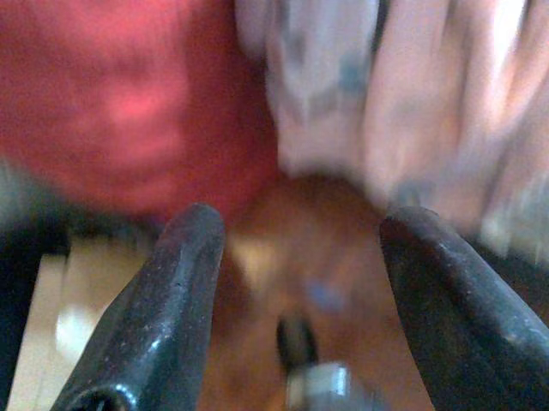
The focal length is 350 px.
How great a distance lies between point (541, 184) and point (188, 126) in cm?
29.8

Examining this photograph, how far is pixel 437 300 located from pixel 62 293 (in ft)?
1.662

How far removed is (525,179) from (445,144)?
6.0 cm

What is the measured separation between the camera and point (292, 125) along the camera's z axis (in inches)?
14.73

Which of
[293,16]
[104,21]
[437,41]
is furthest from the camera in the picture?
[293,16]

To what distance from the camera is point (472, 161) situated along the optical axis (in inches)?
10.39

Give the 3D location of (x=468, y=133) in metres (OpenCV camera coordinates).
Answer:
(0.139, -0.053, 0.248)

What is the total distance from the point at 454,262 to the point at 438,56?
0.746ft

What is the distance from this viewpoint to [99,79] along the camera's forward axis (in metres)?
0.230

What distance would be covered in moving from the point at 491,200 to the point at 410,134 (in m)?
0.085

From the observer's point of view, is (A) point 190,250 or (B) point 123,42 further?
(B) point 123,42

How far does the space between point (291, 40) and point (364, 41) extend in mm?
66

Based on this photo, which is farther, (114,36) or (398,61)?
(398,61)

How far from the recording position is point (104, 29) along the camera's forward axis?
0.205m

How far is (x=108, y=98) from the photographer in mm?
247

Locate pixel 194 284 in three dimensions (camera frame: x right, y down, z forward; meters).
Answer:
(-0.016, 0.016, 0.067)

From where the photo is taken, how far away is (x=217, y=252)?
0.296 ft

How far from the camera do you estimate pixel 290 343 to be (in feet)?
2.021

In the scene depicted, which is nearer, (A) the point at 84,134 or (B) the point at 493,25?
(B) the point at 493,25

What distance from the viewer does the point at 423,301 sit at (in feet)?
0.248

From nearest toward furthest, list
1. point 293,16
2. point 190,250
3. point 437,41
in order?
1. point 190,250
2. point 437,41
3. point 293,16

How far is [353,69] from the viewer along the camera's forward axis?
29.3 centimetres

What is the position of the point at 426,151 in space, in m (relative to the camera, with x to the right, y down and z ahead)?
(0.128, -0.046, 0.292)
